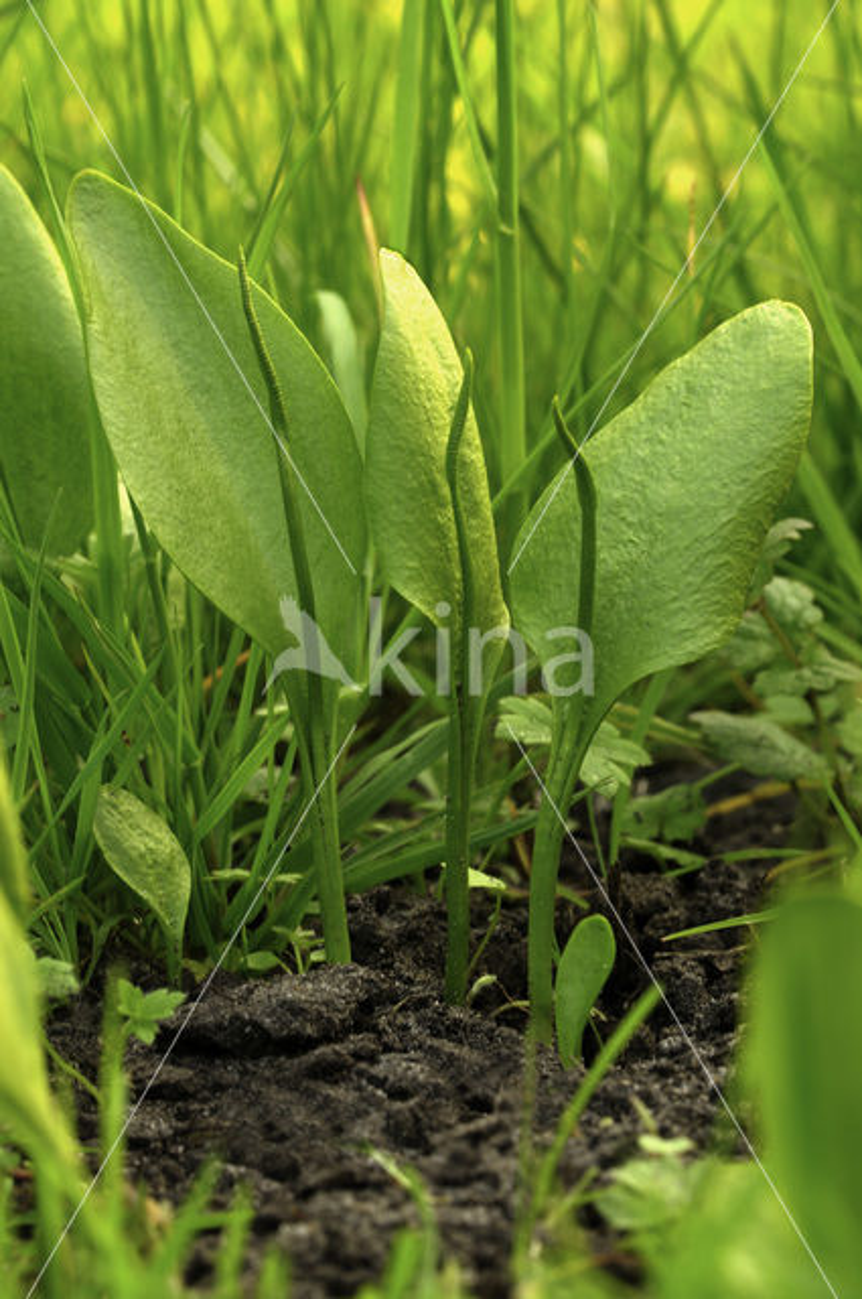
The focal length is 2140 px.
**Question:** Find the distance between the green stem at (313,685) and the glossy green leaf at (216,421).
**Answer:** approximately 3.9 cm

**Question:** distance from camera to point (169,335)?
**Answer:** approximately 29.6 cm

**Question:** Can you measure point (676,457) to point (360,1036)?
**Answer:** approximately 9.0 cm

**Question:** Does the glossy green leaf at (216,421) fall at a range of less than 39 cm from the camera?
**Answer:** yes

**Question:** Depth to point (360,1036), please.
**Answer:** approximately 29.3 cm

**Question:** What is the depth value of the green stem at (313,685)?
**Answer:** approximately 30.1 cm

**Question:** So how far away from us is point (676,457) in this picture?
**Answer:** approximately 29.4 cm

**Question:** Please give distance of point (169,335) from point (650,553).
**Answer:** approximately 7.3 cm

